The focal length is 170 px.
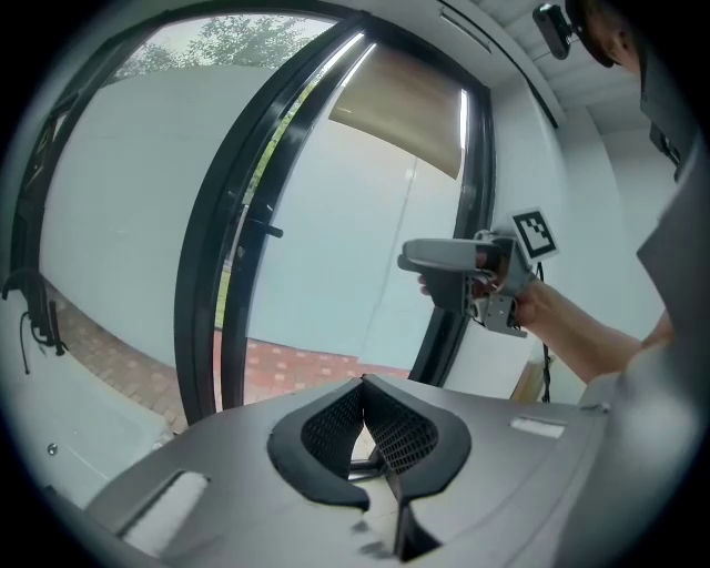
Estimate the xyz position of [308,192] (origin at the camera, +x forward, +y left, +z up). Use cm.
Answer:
(50.3, 16.2, 30.8)

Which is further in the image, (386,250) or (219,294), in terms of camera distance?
(386,250)

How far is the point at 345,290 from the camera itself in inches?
23.07

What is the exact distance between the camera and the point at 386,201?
1.916ft

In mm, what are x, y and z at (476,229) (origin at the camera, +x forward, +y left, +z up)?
(592, -494, 233)

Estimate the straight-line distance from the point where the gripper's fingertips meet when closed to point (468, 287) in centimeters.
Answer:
14.4

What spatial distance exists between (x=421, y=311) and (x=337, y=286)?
36.0cm

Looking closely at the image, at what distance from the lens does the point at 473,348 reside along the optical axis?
21.50 inches

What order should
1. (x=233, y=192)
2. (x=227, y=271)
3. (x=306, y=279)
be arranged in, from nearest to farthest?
(x=233, y=192)
(x=227, y=271)
(x=306, y=279)

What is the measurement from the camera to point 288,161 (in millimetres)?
437

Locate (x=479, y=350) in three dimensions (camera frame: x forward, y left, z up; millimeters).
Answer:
(520, -455, -243)

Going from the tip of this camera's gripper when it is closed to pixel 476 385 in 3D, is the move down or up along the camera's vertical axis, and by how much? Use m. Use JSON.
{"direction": "down", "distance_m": 0.315}

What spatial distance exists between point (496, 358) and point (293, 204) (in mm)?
856

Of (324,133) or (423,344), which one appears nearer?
(324,133)

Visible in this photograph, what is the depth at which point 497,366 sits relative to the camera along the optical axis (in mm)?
435

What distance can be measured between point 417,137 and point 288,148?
1.670 feet

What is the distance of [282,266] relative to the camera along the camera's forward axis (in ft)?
1.682

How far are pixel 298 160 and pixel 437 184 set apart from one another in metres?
0.551

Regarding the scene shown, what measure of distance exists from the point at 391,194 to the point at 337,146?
10.50 inches

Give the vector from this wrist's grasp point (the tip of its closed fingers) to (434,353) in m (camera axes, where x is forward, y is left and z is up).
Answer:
(0.523, -0.311, -0.232)

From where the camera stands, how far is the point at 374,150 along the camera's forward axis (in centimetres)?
54.0

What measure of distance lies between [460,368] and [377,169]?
2.786 ft

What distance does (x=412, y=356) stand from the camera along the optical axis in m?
0.688

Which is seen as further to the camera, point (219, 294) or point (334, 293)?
point (334, 293)

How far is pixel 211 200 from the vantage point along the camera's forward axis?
29.5 centimetres

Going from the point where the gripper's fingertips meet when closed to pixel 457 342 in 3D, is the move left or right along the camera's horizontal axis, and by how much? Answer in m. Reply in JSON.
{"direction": "right", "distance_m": 0.399}

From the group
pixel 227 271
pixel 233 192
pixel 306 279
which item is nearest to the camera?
pixel 233 192
